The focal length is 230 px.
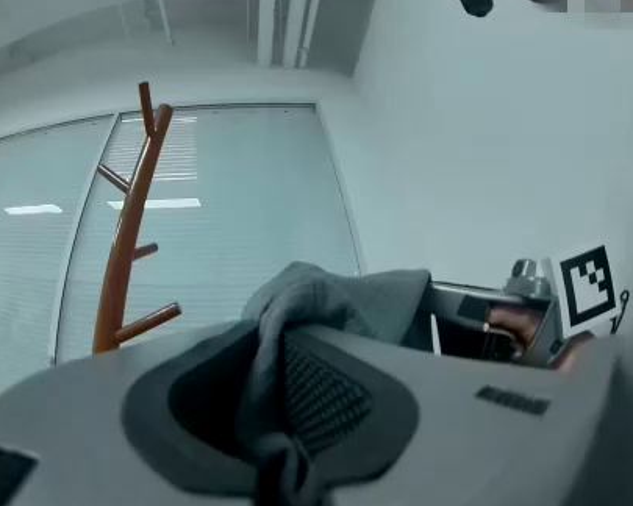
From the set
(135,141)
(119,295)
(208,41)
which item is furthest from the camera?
(208,41)

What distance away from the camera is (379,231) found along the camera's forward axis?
2.818ft

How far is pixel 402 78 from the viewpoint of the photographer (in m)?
0.799

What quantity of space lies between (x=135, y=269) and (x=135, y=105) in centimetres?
83.5

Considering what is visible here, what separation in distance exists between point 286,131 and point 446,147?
0.629m

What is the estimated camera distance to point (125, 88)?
78.1 cm

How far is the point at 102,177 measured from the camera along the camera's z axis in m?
0.661

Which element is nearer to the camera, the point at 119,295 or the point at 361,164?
the point at 119,295

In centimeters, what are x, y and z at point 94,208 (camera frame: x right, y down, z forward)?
(-82.0, -13.5, 62.7)

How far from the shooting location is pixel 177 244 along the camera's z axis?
27.22 inches

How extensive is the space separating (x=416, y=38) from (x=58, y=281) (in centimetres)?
158.2

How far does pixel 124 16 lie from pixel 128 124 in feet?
3.301

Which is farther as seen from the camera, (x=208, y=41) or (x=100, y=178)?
(x=208, y=41)

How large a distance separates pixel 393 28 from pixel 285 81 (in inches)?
23.06

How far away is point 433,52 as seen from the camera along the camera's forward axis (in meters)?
0.614

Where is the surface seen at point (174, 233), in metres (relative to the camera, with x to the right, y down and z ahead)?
(-0.473, -0.053, 0.697)

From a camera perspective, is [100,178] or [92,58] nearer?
[100,178]

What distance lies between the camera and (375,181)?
36.56 inches

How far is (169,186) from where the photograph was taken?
2.406 ft

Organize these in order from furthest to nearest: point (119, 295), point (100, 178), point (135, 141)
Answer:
1. point (135, 141)
2. point (100, 178)
3. point (119, 295)

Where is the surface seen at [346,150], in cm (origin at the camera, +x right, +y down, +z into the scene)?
(13.8, -42.4, 94.5)

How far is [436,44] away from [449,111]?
0.816 feet

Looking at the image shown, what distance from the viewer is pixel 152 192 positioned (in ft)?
2.330
